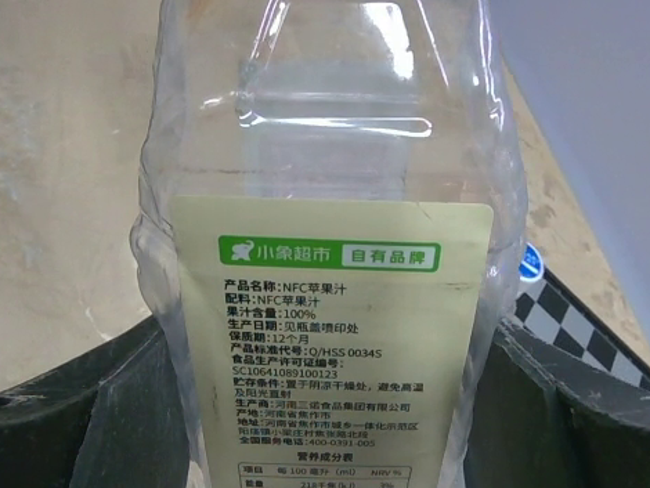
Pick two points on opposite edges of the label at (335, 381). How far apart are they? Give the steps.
Physical span ~ 5.1 cm
Edge pixels: (196, 378), (460, 384)
Span in the image = sqrt((460 - 196)**2 + (384 - 378)**2) = 264 px
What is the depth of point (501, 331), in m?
0.11
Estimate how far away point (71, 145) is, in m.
0.45
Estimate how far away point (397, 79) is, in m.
0.10
